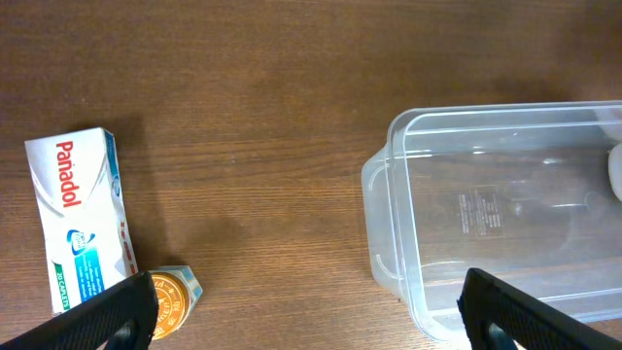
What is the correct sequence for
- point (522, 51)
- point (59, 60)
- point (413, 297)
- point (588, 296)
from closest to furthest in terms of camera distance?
1. point (413, 297)
2. point (59, 60)
3. point (588, 296)
4. point (522, 51)

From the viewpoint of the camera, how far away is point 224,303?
0.806 ft

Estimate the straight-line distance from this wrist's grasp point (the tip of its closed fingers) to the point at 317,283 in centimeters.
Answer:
17.3

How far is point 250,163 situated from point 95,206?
11.4cm

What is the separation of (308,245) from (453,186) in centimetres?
14.5

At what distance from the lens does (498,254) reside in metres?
0.29

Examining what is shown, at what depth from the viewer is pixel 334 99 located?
28.9 centimetres

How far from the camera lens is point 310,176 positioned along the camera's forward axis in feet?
0.90

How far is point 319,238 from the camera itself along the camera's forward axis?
0.871ft

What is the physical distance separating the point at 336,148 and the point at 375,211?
0.213 ft

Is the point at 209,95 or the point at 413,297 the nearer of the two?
the point at 413,297

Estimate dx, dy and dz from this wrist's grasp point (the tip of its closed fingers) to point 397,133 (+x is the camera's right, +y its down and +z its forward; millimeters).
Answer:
(51, -58, 89)

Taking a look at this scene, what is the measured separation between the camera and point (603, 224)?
309 mm

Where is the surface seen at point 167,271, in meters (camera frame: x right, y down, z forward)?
(-0.093, 0.062, 0.202)

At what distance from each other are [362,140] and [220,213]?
0.14 m

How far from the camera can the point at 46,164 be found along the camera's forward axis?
0.22 m

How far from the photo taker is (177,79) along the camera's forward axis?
0.27 m

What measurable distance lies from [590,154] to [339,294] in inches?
11.63

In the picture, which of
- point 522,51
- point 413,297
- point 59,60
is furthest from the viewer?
point 522,51

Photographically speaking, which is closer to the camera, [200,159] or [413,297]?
[413,297]

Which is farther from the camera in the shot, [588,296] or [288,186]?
[588,296]

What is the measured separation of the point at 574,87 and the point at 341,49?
256 mm

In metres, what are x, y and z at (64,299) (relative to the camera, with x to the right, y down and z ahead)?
(-0.163, 0.081, 0.205)

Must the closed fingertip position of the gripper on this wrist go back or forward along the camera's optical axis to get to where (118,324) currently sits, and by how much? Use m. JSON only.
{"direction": "back", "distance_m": 0.019}

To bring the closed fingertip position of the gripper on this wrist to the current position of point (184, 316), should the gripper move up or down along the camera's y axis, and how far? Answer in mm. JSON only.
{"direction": "down", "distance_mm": 54}

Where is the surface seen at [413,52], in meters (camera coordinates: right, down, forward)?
(0.100, -0.122, 0.311)

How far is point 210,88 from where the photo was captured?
273 millimetres
